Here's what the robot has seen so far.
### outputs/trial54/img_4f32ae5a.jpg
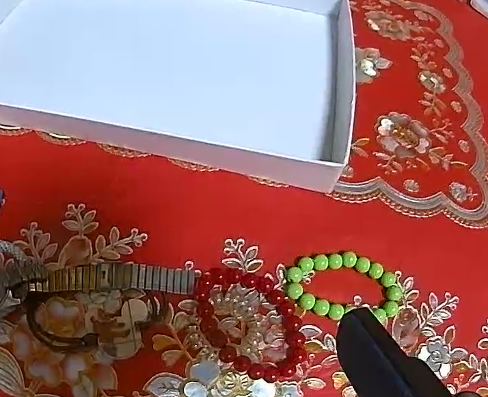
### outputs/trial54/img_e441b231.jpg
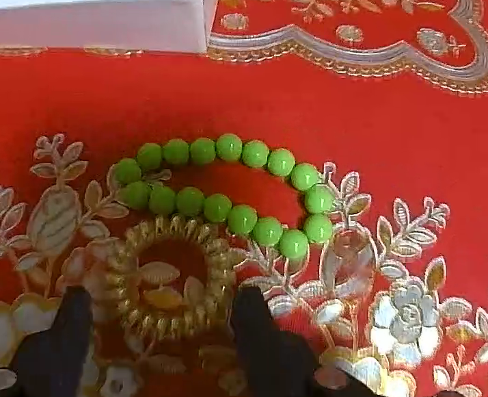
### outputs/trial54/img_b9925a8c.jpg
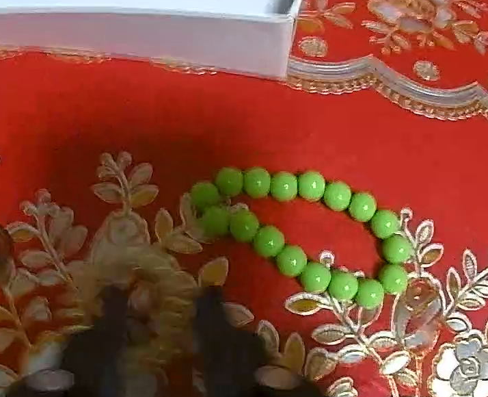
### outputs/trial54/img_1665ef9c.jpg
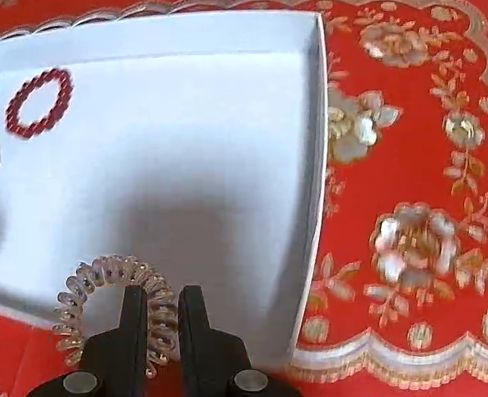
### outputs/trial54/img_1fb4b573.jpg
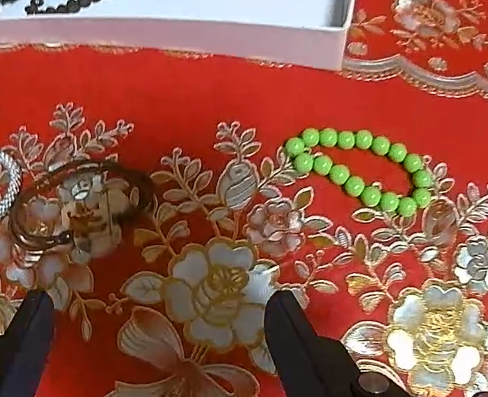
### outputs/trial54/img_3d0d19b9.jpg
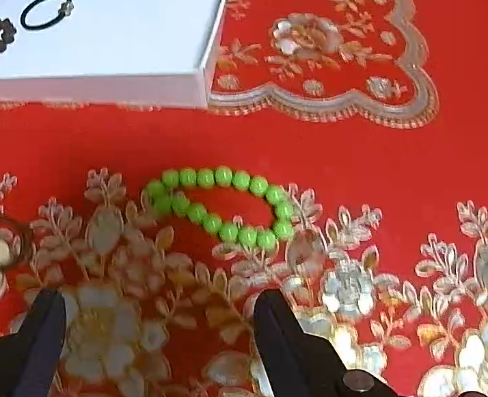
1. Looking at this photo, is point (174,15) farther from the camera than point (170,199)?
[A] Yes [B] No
[A]
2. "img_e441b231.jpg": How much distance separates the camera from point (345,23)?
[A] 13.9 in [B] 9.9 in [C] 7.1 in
[C]
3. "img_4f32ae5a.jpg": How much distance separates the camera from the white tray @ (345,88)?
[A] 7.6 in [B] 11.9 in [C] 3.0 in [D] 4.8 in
[B]
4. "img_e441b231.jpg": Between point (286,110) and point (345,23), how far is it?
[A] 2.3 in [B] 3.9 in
[A]
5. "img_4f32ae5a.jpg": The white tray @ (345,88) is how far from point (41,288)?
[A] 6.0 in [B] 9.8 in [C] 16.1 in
[B]
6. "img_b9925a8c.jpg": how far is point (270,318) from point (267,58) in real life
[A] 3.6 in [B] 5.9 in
[A]
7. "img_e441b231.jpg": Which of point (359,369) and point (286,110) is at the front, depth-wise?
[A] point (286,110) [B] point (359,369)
[B]
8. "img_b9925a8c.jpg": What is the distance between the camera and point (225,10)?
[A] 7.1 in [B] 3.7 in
[A]
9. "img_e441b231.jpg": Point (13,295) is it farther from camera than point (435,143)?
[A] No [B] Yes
[A]
